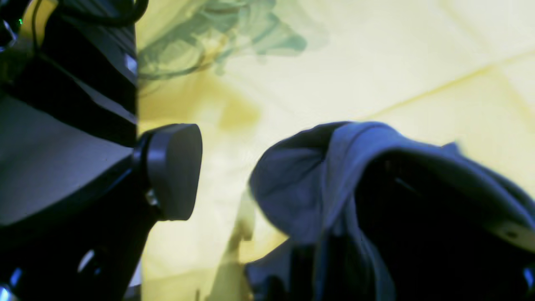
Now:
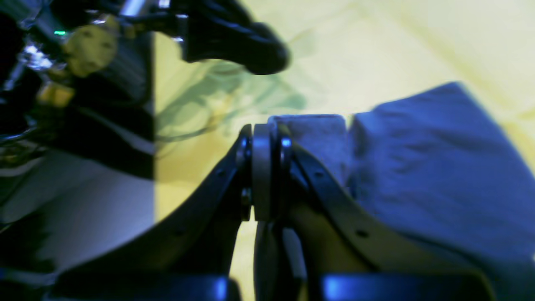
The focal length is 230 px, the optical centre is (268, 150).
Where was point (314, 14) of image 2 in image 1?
out of view
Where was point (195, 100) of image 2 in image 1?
[184, 38]
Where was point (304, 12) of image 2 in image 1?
out of view
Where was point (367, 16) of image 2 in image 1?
out of view
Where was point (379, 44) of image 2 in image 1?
out of view
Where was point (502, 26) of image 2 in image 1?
out of view
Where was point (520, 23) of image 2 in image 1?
out of view
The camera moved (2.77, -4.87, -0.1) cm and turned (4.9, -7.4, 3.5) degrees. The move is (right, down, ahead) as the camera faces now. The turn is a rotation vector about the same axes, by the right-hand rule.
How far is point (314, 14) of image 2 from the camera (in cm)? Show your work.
Match in image 1: out of view, so can't triangulate
Estimated depth ≈ 32.1 cm
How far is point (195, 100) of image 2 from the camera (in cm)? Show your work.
Match in image 1: (184, 38)
Lens distortion: small
Corrected for the turn = (184, 38) rotated by (-4.9, 7.4, -3.5) degrees = (213, 69)
Disparity in y = 69 − 100 = -31 px
Pixels from centre = 69 − 150 = -81 px
Depth = (focal length × move down − pixels from centre × move ahead) ÷ disparity = (230 × (-4.87) − (-81) × (-0.1)) ÷ (-31) = (-1120.1 − 8.1) ÷ (-31) = -1128.2 ÷ (-31) = 36.4 cm
